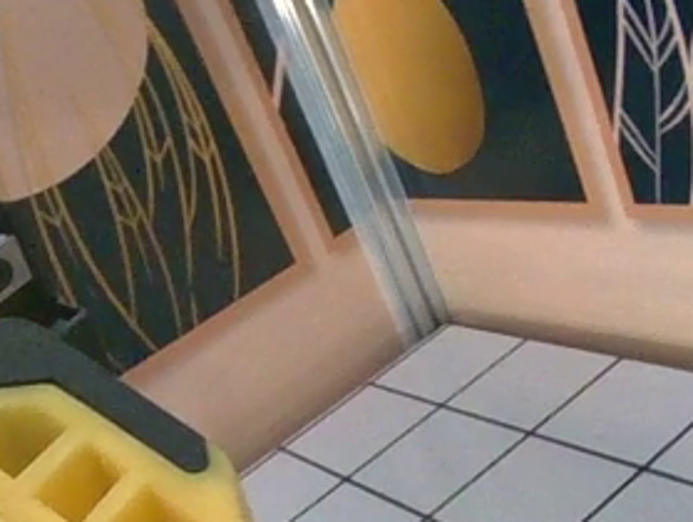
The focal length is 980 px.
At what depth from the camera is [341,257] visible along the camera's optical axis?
3.001 ft

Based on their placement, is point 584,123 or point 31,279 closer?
point 31,279

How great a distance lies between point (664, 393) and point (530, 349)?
148mm

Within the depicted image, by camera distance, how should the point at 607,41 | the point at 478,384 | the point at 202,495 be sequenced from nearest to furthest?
the point at 202,495 → the point at 607,41 → the point at 478,384

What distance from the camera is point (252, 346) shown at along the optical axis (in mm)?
868

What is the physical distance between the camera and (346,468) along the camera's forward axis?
0.745 m

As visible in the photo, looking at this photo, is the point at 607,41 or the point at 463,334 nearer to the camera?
the point at 607,41

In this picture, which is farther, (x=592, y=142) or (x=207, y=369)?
(x=207, y=369)

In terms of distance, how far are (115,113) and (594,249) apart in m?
0.387

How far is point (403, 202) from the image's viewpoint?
0.907 meters

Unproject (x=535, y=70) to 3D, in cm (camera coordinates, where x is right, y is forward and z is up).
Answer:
(12.8, 70.1, 12.8)

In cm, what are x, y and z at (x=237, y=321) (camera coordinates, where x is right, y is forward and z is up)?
(-9.6, 85.9, -5.4)

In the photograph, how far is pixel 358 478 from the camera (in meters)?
0.725

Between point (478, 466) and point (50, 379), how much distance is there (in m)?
0.580

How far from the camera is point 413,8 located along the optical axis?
0.768m

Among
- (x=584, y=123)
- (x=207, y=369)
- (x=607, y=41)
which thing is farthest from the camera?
(x=207, y=369)

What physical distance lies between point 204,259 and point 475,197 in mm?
232

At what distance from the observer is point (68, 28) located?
2.517ft

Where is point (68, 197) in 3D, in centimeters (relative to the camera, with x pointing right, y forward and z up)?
(-22.1, 77.5, 5.0)

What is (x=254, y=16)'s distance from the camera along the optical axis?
0.850 metres

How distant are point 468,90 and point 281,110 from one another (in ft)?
0.593

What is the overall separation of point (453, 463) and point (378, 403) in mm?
137

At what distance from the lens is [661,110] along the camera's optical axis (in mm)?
635
